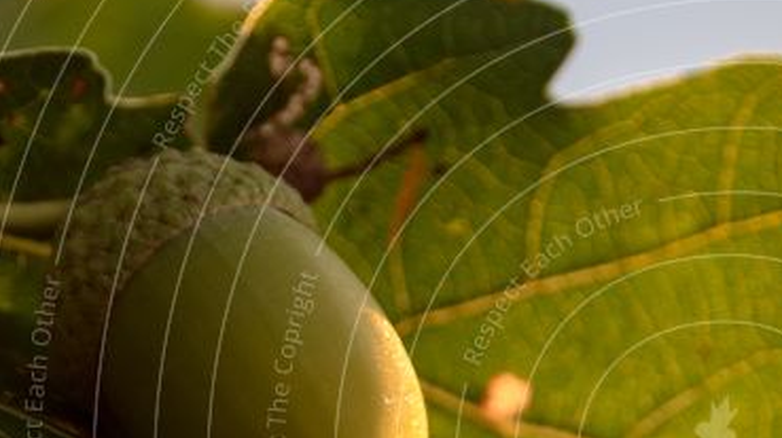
Q: The point at column 242, row 405 is how far from the camera? Measure in centimetres.
A: The camera is 13.3 centimeters from the point at column 242, row 405.
Q: Which is closer: the acorn cap, the lobed leaf at column 660, row 381?
A: The closer one is the acorn cap.
Q: Kindly provide the distance between the acorn cap at column 136, row 238 and the lobed leaf at column 660, row 381. Measure in centimetres.
A: The distance is about 4.2 centimeters.
Q: Tell me how far into the scene the point at column 677, row 106 sits, measured from the camera. Measure in centimetres.
A: 16.4 centimeters or so.
